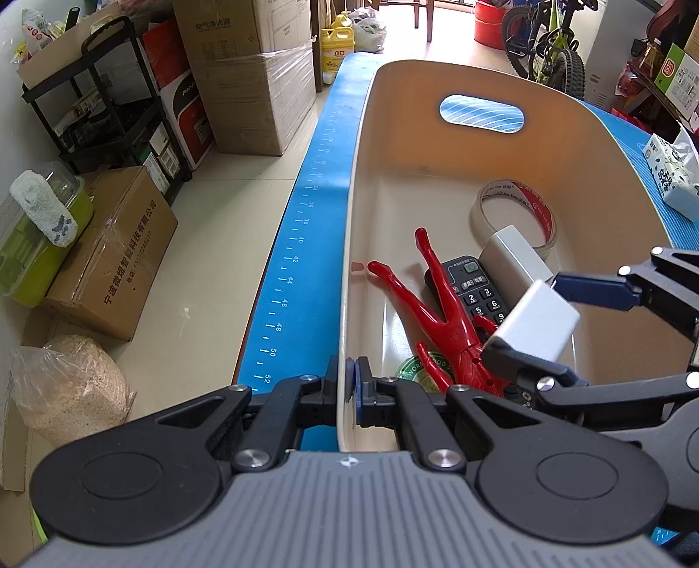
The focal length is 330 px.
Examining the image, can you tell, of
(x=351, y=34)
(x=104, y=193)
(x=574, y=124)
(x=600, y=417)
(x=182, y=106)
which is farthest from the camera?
(x=351, y=34)

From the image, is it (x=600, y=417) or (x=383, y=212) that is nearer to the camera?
(x=600, y=417)

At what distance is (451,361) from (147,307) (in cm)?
78.6

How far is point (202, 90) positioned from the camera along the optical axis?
0.756 m

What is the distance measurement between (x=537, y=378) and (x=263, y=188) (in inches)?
36.02

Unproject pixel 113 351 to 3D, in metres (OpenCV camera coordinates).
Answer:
(-0.605, 0.167, 0.660)

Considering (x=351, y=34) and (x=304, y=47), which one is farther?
(x=351, y=34)

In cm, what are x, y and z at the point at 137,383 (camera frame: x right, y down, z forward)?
(-50.3, 23.0, 62.8)

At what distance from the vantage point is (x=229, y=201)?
88.2 cm

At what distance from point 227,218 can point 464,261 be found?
769 mm

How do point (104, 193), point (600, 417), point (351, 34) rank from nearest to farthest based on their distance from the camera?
point (600, 417)
point (104, 193)
point (351, 34)

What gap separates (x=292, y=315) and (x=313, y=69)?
1194 mm

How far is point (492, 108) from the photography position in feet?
1.215

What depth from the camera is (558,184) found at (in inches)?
10.18

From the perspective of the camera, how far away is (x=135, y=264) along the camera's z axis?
672 millimetres

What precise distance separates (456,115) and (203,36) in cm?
70.7

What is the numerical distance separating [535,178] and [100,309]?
2.621 ft

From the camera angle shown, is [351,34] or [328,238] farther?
[351,34]

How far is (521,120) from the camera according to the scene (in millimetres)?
361

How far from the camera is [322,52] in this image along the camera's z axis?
1088 mm

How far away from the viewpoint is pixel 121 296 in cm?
62.8

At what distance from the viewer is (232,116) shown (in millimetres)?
845

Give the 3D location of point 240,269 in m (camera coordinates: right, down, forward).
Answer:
(-0.271, -0.041, 0.771)
